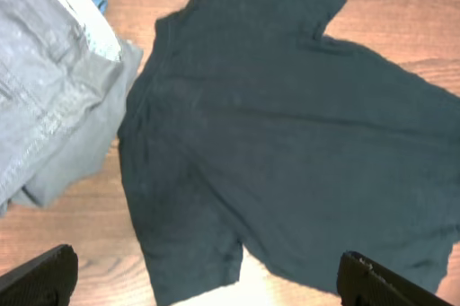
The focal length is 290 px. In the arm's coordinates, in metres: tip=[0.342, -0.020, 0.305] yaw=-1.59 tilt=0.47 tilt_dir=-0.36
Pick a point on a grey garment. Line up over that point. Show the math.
Grey garment: pixel (17, 83)
Where the gripper would land: (170, 178)
Error right in the image ≈ -0.151 m
Error up in the image ≈ 0.101 m
Image right, in the arm's axes = (cos(yaw), sin(yaw)) = (cos(-1.59), sin(-1.59)) = (-0.019, -1.000)
Image up, in the arm's axes = (-sin(yaw), cos(yaw)) = (1.000, -0.019)
Move = error right × image right + error up × image up = -0.151 × (-0.019, -1.000) + 0.101 × (1.000, -0.019) = (0.104, 0.149) m
New position = tip + move = (0.342, -0.020) + (0.104, 0.149) = (0.446, 0.129) m
Length of the move = √(0.104² + 0.149²) = 0.182 m
Lined up to begin with (within 0.02 m)? 0.182 ≥ 0.02, so no
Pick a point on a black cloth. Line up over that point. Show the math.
Black cloth: pixel (303, 156)
Where the gripper would land: (170, 178)
Error right in the image ≈ 0.196 m
Error up in the image ≈ 0.032 m
Image right, in the arm's axes = (cos(yaw), sin(yaw)) = (cos(-1.59), sin(-1.59)) = (-0.019, -1.000)
Image up, in the arm's axes = (-sin(yaw), cos(yaw)) = (1.000, -0.019)
Move = error right × image right + error up × image up = 0.196 × (-0.019, -1.000) + 0.032 × (1.000, -0.019) = (0.028, -0.197) m
New position = tip + move = (0.342, -0.020) + (0.028, -0.197) = (0.370, -0.217) m
Length of the move = √(0.028² + (-0.197)²) = 0.199 m
Lined up to begin with (within 0.02 m)? 0.199 ≥ 0.02, so no
